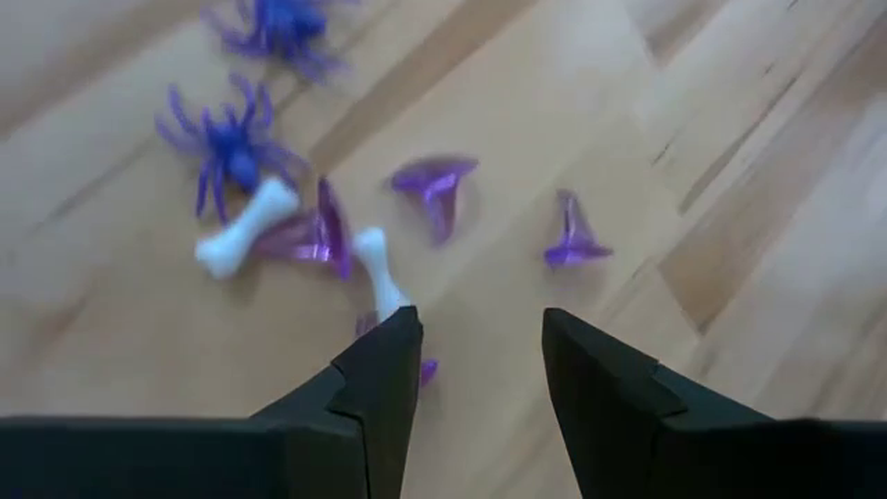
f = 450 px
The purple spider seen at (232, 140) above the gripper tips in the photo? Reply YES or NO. YES.
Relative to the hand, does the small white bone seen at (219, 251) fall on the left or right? Left, judging by the image.
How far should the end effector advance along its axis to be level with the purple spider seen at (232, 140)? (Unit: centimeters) The purple spider seen at (232, 140): 0.6 cm.
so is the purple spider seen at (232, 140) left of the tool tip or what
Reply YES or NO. YES
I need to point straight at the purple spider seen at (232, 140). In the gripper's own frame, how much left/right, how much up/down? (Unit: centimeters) It's 5.8 cm left and 4.5 cm up.
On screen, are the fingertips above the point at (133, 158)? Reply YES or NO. NO.
